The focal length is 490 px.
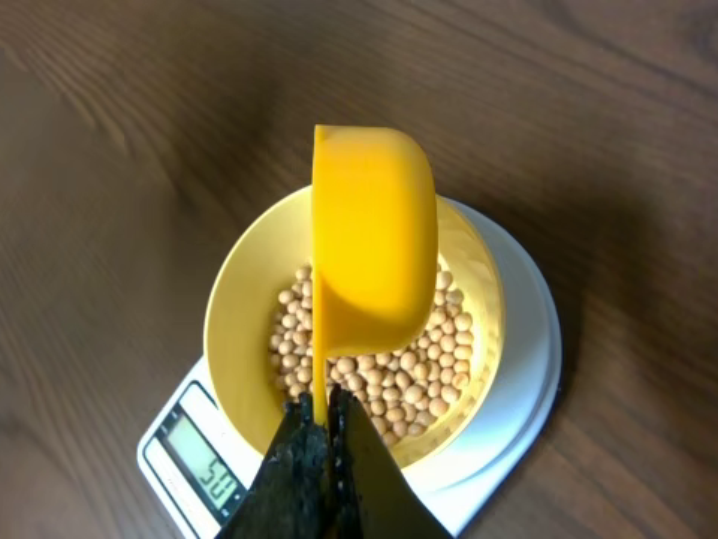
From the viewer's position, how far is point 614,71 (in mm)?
282

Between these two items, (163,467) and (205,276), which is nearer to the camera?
(163,467)

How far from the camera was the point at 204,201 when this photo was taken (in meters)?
0.34

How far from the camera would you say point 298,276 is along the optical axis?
0.23 metres

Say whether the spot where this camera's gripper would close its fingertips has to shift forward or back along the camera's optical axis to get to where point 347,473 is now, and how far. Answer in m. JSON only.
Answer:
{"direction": "back", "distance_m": 0.028}

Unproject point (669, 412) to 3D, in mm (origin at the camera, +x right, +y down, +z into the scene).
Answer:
(131, 61, 219)

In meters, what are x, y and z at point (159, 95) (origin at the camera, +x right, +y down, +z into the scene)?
(-0.171, -0.149, 0.397)

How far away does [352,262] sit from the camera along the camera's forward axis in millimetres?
98

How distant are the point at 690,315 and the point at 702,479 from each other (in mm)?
68

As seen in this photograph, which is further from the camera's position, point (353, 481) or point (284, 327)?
point (284, 327)

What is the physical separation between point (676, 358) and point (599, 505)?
0.07 meters

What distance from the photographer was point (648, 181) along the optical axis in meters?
0.26

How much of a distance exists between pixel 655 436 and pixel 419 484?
0.10 m

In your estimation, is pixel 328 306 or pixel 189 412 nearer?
pixel 328 306

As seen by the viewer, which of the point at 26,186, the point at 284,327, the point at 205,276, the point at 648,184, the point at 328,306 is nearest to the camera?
the point at 328,306

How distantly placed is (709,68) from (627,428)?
7.48 inches

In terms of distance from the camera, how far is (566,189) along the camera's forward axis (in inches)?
10.48

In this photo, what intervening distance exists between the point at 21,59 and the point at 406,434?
572 mm

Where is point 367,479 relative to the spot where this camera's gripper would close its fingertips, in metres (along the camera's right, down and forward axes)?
(0.011, -0.006, -0.030)

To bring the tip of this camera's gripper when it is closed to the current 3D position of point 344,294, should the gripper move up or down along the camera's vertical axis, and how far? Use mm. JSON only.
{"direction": "up", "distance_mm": 29}

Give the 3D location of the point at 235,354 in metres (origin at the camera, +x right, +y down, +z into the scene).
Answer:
(-0.054, 0.037, 0.206)

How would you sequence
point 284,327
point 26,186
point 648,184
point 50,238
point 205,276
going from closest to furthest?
point 284,327 < point 648,184 < point 205,276 < point 50,238 < point 26,186

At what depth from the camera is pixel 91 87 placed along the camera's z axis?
432 millimetres

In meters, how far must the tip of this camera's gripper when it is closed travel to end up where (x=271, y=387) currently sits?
0.12

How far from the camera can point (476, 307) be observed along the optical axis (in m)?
0.18

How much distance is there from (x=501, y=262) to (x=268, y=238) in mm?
104

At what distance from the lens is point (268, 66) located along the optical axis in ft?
1.21
